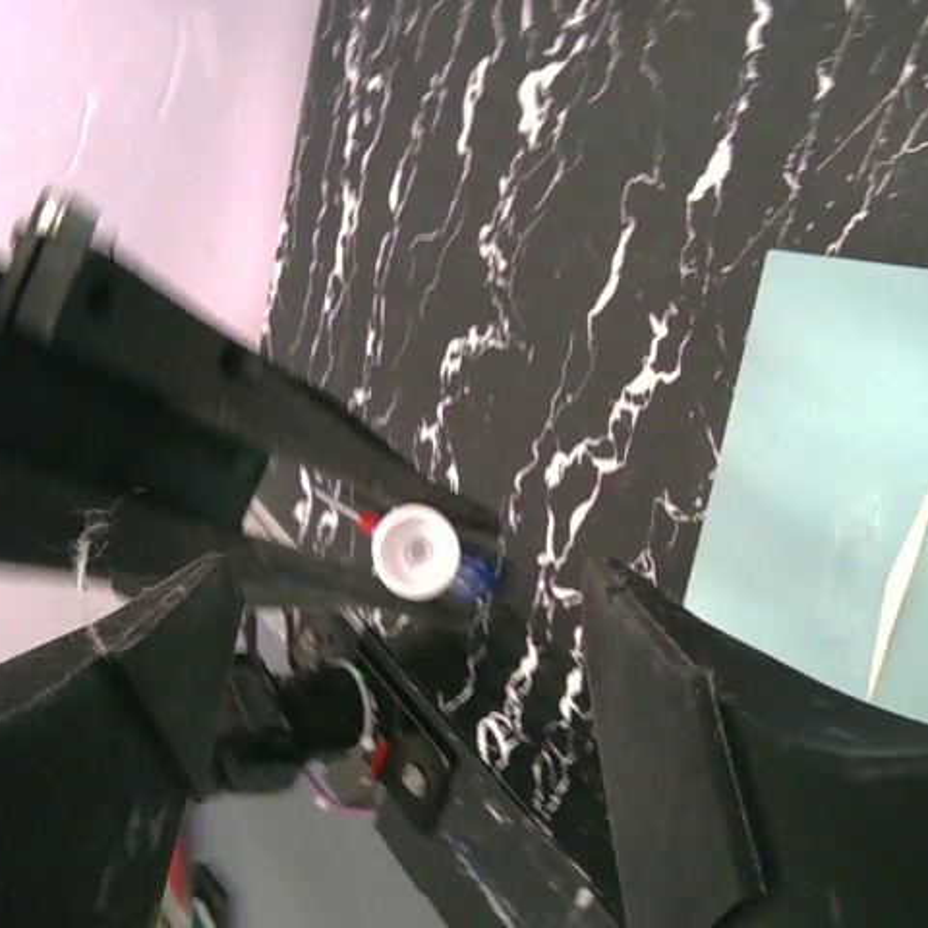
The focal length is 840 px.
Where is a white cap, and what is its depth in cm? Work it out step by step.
Pixel: (410, 542)
Endpoints: (415, 505), (415, 600)
Apparent size = 600 - 505 = 95 px
Real size ≈ 2.2 cm
Distance from the camera = focal length * real size / apparent size = 840 * 2.2 / 95 = 19.5 cm
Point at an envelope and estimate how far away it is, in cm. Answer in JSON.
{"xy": [901, 521], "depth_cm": 30.1}
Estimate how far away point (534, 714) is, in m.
0.464
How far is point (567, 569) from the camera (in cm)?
43.8
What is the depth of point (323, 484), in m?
0.634
